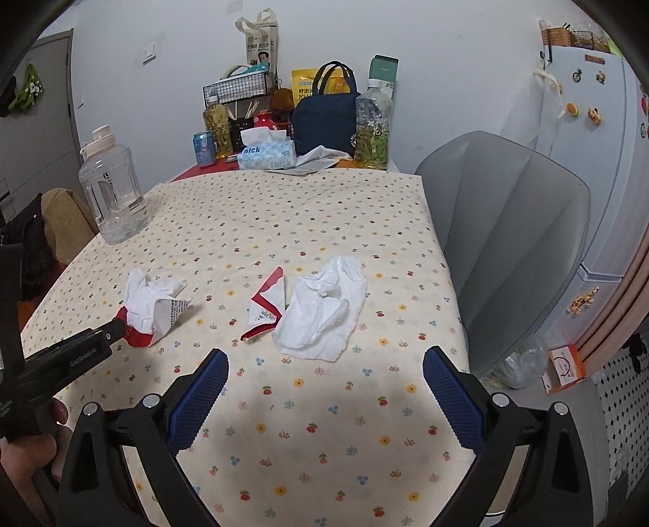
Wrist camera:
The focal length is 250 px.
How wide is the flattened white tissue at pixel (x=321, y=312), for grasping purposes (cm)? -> 6.8 cm
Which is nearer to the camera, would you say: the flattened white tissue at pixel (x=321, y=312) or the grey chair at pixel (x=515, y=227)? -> the flattened white tissue
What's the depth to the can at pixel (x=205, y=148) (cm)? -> 61.9 cm
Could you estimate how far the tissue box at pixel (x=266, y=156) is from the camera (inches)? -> 20.9 in
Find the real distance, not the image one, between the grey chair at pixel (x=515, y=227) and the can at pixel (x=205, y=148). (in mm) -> 849 mm
